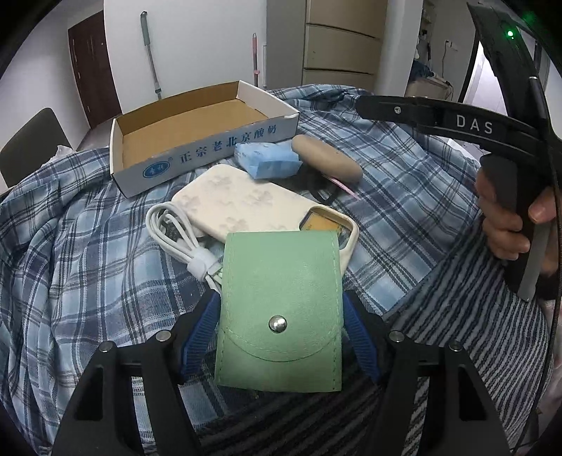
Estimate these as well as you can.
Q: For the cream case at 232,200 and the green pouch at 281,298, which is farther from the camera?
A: The cream case.
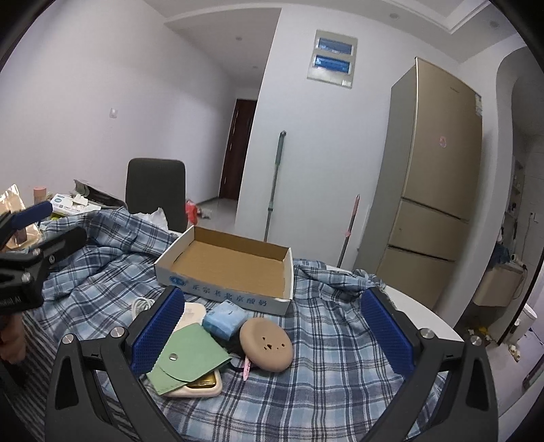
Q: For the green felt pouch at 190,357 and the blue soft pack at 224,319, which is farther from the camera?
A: The blue soft pack.
